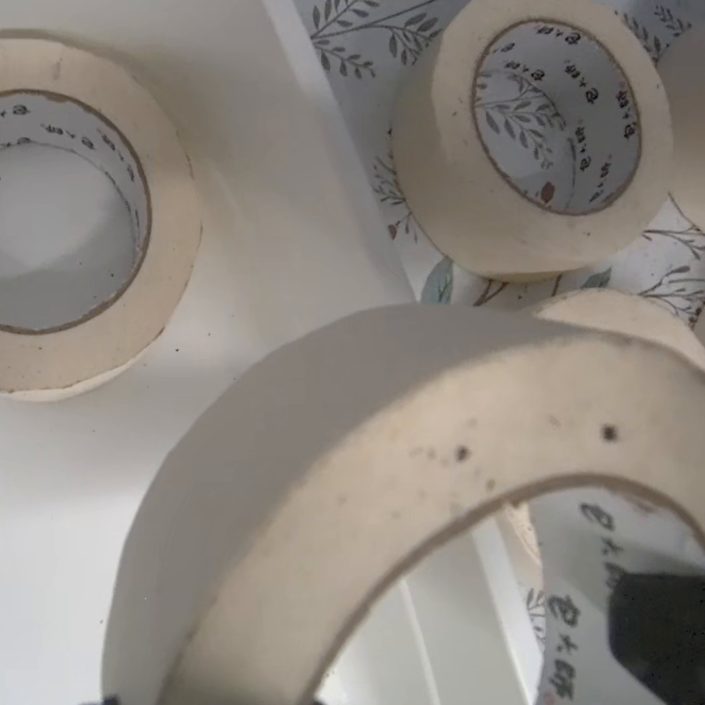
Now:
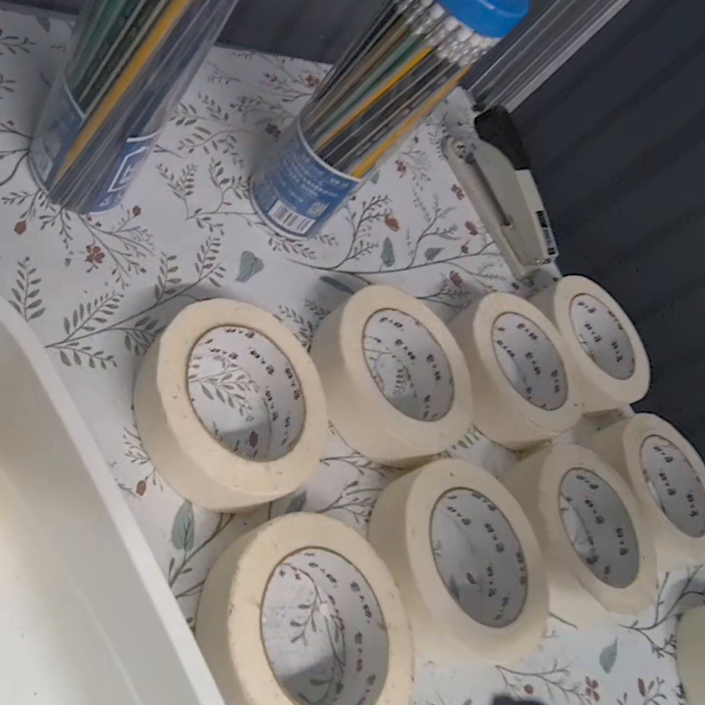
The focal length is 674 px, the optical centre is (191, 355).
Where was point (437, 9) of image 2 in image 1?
out of view
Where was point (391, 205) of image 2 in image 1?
out of view
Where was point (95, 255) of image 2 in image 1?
out of view
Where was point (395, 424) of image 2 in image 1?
out of view
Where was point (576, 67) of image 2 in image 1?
out of view
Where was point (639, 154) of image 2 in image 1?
out of view
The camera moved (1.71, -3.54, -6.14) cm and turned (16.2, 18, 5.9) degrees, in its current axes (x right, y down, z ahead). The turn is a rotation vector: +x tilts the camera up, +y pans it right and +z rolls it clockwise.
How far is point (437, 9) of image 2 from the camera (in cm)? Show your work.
Same point in image 1: out of view, so can't triangulate
Depth ≈ 36.1 cm
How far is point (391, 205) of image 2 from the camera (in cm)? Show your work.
Same point in image 1: out of view, so can't triangulate
Depth ≈ 58.8 cm
